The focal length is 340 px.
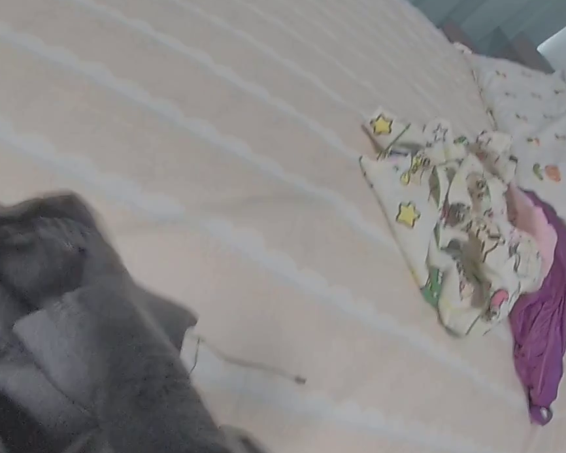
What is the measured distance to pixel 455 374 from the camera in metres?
0.322

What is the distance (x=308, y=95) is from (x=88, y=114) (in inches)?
8.81

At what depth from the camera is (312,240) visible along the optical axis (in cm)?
25.4

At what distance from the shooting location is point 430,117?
550 millimetres

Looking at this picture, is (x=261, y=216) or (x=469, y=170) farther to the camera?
(x=469, y=170)

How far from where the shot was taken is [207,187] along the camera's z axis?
21.5 centimetres

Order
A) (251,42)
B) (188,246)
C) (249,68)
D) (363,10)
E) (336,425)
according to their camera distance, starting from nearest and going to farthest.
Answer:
(188,246)
(336,425)
(249,68)
(251,42)
(363,10)

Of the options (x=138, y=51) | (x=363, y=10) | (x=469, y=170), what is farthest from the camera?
(x=363, y=10)

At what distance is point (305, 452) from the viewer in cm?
18.7

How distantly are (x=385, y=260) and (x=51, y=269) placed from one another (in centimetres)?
26.6

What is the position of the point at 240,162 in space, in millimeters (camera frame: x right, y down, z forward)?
(-29, -46, 242)

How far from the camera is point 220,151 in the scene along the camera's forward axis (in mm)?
235

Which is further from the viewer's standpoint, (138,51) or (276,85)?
(276,85)

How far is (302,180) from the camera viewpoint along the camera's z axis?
0.275m

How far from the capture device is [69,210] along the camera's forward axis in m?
0.129

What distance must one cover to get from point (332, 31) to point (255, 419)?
497mm

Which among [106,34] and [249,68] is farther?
[249,68]

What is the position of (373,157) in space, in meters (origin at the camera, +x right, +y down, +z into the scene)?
(0.090, -0.066, 0.341)

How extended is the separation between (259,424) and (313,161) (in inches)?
8.15

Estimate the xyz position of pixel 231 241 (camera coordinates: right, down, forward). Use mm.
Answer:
(-31, 9, 208)

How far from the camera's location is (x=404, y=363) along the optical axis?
27.4 cm

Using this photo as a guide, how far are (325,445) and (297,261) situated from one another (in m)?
0.122

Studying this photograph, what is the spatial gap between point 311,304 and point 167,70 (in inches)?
7.97
